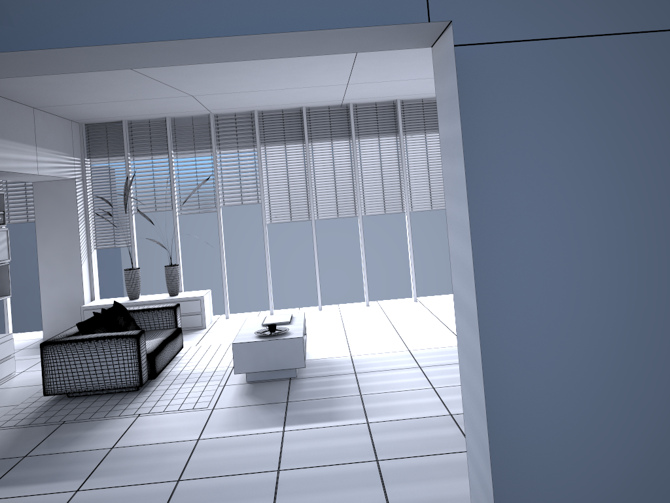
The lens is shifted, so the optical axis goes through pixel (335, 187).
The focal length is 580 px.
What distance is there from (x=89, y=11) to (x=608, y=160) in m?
2.29

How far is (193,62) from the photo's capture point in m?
2.39

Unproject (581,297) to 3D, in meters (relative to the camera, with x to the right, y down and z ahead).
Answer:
(1.05, 0.47, 2.46)

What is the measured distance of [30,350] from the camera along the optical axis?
745 cm

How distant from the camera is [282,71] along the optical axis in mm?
6271

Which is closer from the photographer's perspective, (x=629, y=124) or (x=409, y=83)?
(x=629, y=124)

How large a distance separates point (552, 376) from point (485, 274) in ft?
1.69

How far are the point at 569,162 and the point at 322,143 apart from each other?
6.42 metres

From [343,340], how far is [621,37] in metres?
4.89

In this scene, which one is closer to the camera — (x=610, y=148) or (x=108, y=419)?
(x=610, y=148)

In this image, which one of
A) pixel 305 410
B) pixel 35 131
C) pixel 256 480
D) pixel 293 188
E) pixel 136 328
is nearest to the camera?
pixel 256 480

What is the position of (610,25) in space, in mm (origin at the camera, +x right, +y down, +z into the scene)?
(1194, -701, 2497)

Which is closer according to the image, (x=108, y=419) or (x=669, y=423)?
(x=669, y=423)

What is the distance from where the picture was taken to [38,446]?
4.20 metres

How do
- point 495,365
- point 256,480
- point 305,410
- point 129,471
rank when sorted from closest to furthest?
point 495,365 → point 256,480 → point 129,471 → point 305,410

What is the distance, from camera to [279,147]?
8.74 metres

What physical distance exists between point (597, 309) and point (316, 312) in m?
6.26

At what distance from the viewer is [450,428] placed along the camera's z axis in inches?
155

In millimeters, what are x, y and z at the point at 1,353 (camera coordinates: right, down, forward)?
(-3490, 1743, 6037)

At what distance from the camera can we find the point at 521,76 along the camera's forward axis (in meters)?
2.48

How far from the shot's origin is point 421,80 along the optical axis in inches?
291

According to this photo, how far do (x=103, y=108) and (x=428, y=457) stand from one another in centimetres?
602

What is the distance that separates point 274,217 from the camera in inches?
342
